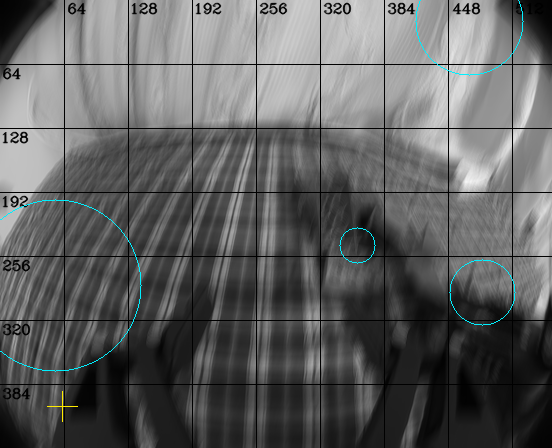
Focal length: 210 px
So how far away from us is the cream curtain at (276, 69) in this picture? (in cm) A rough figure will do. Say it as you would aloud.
Twenty-eight centimetres.

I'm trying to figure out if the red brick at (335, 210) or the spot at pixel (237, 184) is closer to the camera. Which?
The red brick at (335, 210).

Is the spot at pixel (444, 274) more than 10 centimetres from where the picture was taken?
Yes.

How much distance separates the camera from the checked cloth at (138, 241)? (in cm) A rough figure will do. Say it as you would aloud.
Nineteen centimetres.

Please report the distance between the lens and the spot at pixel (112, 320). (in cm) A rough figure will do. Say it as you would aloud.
Thirteen centimetres.

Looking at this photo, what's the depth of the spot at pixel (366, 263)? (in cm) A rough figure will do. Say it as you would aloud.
Seventeen centimetres.

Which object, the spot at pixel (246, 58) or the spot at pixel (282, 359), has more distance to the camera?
The spot at pixel (246, 58).

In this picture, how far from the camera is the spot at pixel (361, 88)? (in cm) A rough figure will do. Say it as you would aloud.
Twenty-eight centimetres.

